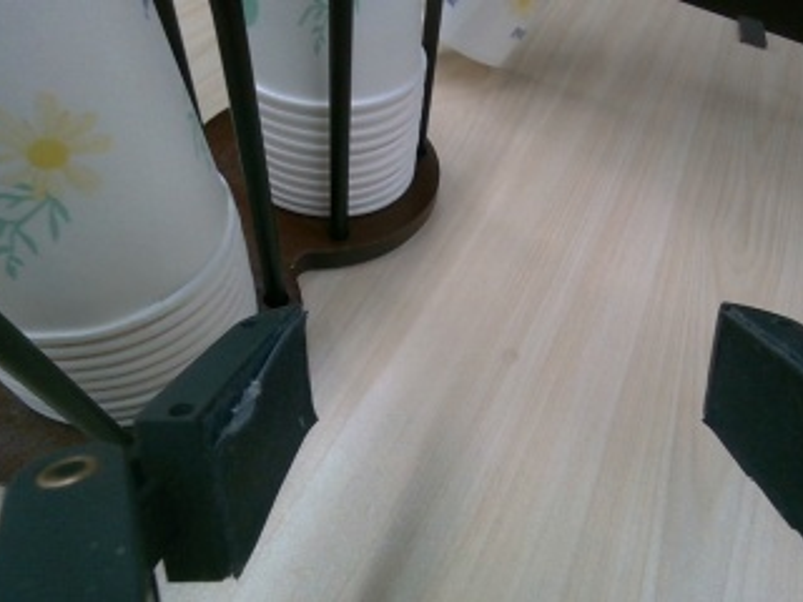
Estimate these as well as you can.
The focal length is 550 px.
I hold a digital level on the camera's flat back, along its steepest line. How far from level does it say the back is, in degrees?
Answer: Approximately 38°
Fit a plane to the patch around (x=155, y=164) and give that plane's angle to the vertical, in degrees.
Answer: Approximately 5°
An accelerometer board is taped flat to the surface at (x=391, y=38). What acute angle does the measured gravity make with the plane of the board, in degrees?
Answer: Approximately 3°
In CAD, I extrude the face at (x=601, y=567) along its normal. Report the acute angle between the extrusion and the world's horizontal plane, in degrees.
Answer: Approximately 90°
